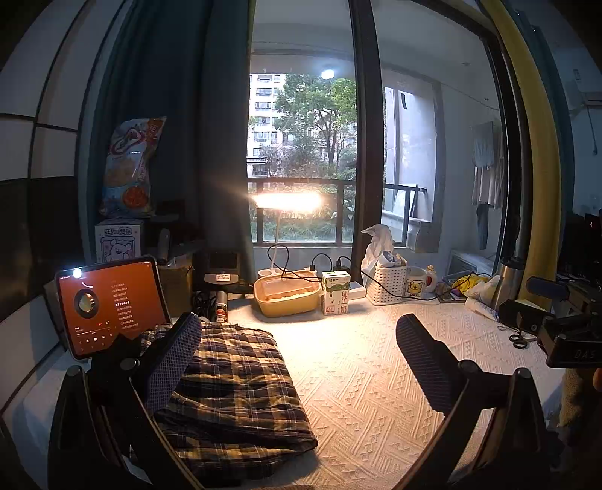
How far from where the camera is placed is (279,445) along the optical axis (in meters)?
0.209

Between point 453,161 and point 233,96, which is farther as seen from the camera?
point 453,161

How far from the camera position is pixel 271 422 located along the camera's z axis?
0.233m

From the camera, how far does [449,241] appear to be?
2.070 metres

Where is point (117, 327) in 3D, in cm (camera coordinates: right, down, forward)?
(-33.4, 14.3, 31.5)

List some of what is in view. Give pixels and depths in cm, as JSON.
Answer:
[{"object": "plaid pants", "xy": [229, 384], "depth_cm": 26.6}]

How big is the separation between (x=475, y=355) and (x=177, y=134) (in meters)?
0.885

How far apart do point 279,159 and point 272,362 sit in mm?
642

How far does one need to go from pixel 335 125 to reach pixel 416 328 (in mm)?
785

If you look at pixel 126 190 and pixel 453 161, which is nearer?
pixel 126 190

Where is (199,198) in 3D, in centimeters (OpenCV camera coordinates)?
(-25.5, -13.2, 54.7)

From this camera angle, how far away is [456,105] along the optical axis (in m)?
1.498

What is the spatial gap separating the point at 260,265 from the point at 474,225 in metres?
2.110

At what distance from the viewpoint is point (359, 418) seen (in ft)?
0.799

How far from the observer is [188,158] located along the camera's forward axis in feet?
1.748

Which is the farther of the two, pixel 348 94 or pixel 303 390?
pixel 348 94

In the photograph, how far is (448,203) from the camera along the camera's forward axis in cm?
198.6

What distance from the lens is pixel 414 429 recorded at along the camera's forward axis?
0.207 m
